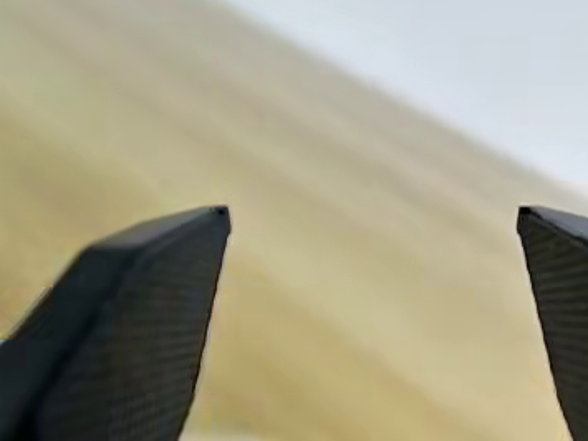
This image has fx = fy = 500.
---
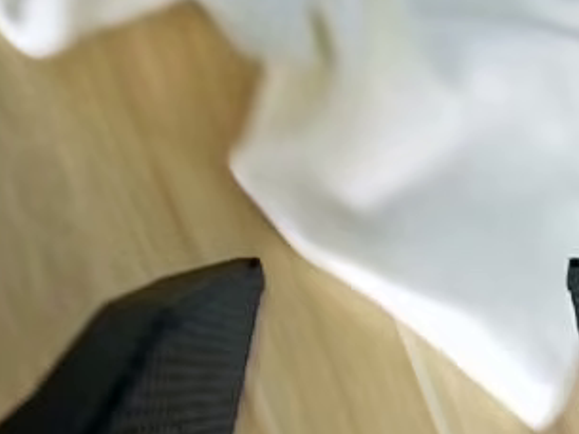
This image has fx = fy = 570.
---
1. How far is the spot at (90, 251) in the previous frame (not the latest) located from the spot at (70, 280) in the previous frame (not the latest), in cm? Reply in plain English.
It's about 0.6cm.
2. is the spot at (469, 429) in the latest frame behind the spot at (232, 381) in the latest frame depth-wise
Yes.
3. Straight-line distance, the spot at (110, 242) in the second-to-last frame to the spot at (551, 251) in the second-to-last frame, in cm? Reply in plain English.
My estimate is 7.1cm.
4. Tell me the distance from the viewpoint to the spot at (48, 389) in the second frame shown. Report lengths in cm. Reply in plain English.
The spot at (48, 389) in the second frame shown sits about 6.3cm away.
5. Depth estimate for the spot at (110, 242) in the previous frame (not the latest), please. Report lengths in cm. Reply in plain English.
I'd estimate 7.5cm.
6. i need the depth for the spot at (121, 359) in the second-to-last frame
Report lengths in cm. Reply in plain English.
Around 6.9cm.
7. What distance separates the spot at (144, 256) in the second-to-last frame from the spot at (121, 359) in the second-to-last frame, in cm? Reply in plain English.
My estimate is 1.3cm.
